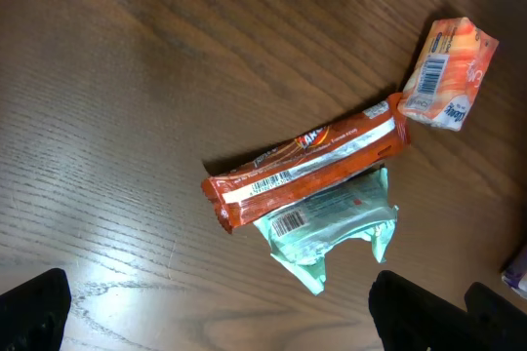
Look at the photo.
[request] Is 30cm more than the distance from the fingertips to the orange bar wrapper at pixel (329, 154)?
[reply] Yes
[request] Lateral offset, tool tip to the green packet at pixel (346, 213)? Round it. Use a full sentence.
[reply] Taken left-right from the claw, the green packet is located 10cm to the right.
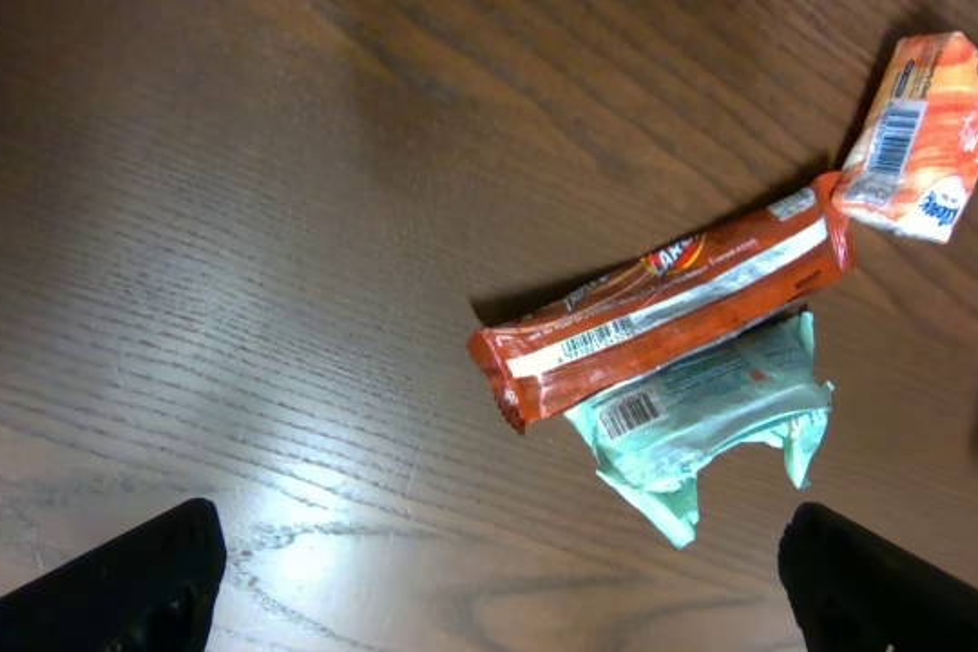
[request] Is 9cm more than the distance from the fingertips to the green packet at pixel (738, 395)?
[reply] No
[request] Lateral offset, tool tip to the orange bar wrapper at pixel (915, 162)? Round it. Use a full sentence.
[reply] Taken left-right from the claw, the orange bar wrapper at pixel (915, 162) is located 17cm to the right.
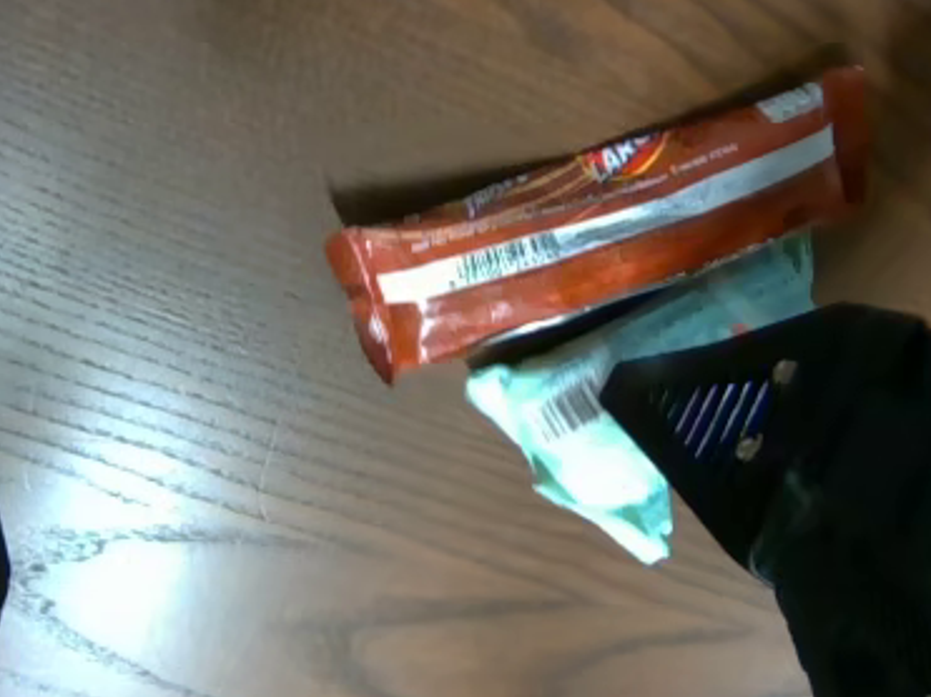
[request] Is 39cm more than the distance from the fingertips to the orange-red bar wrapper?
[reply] Yes
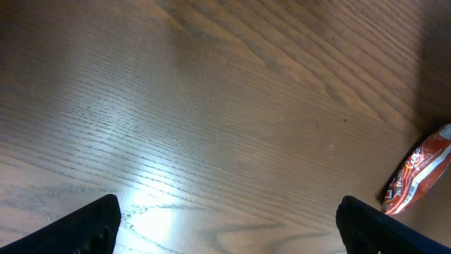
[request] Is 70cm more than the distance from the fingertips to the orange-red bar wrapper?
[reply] Yes
